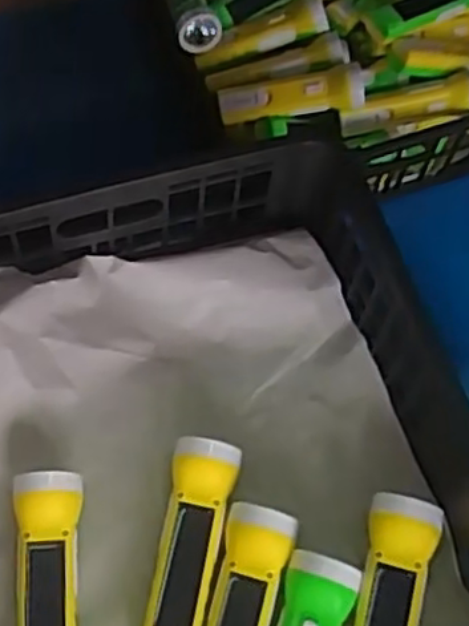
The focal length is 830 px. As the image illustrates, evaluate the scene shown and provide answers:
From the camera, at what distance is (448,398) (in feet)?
2.072

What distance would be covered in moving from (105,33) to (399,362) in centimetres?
81.6

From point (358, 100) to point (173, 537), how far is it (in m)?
0.581

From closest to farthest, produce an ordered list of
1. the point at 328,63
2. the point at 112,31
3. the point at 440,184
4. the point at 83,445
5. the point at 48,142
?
the point at 83,445 → the point at 328,63 → the point at 440,184 → the point at 112,31 → the point at 48,142

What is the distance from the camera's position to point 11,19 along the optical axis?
3.898 ft

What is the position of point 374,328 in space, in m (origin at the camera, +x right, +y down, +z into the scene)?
(0.114, 0.013, 0.691)

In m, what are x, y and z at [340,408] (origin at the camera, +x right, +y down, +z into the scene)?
(0.088, 0.079, 0.704)

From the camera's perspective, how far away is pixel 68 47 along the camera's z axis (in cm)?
125.9

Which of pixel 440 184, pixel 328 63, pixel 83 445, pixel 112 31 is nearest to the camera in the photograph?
pixel 83 445

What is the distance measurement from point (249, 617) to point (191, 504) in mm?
90

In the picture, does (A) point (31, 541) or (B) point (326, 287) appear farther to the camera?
(B) point (326, 287)

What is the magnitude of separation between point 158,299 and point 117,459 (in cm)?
14.0

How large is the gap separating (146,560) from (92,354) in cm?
17.2

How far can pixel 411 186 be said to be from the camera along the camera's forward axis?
1.080 metres

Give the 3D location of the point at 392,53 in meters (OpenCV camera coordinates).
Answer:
(0.188, -0.309, 0.998)

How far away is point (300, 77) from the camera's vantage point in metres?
0.969

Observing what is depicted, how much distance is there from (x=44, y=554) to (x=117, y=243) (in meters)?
0.264

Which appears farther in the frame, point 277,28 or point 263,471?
point 277,28

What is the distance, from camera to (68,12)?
120.1 centimetres

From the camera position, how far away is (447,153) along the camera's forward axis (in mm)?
1049

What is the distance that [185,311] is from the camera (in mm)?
723

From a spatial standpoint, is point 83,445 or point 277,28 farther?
point 277,28

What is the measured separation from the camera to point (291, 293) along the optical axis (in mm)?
734
